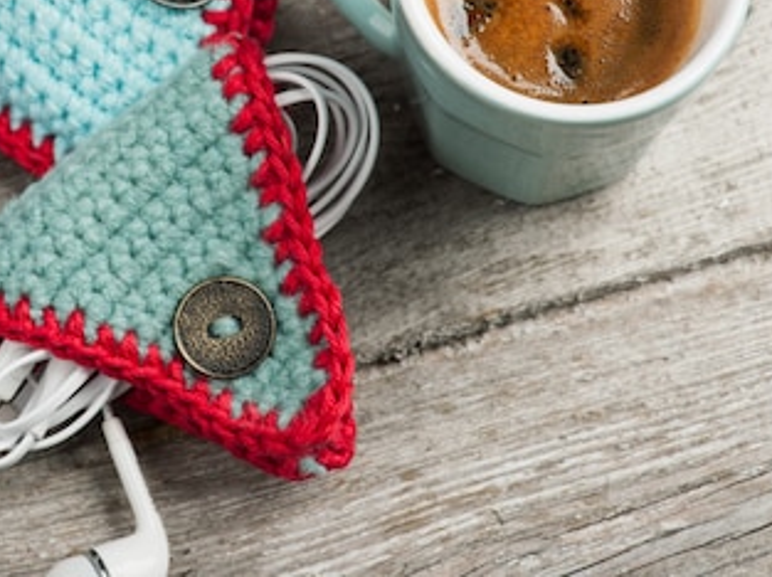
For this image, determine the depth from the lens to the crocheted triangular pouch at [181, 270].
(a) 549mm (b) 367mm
(a)

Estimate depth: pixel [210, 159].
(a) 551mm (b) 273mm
(a)

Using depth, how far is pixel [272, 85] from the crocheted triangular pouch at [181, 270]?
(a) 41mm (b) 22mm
(a)

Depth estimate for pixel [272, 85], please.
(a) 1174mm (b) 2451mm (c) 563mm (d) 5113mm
(c)

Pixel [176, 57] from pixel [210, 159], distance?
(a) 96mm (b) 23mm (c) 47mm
(b)

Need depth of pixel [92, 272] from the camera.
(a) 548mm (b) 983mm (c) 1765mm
(a)

